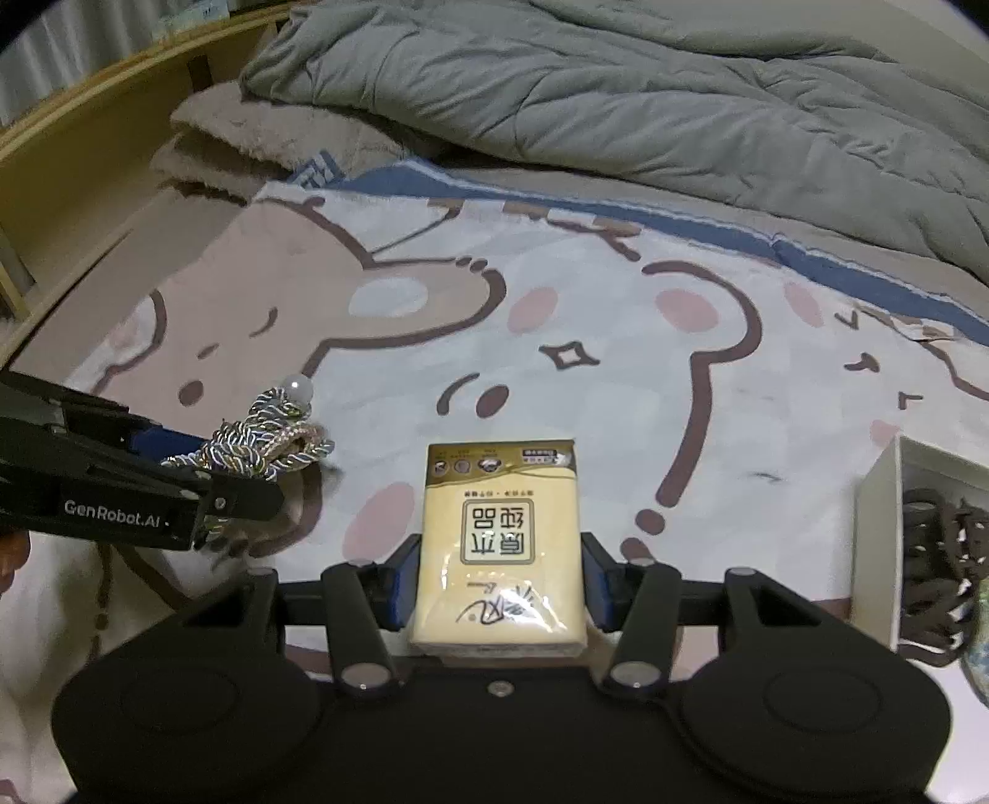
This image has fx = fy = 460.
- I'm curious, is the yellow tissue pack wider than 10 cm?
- no
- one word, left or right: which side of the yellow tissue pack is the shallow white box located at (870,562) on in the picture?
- right
